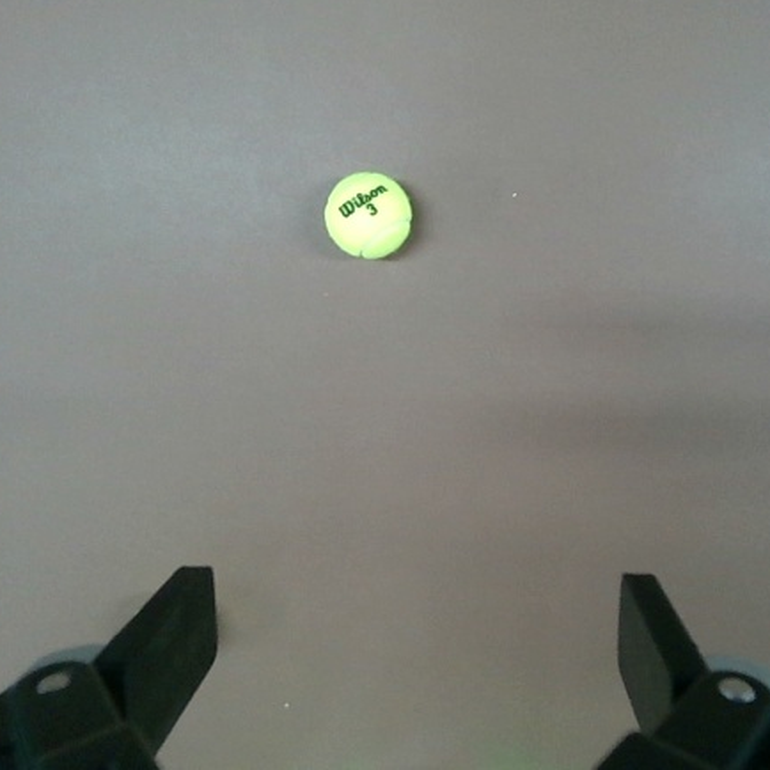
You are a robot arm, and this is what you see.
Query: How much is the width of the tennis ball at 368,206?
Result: I'd put it at 7 cm.
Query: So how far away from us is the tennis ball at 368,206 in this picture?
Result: About 53 cm.
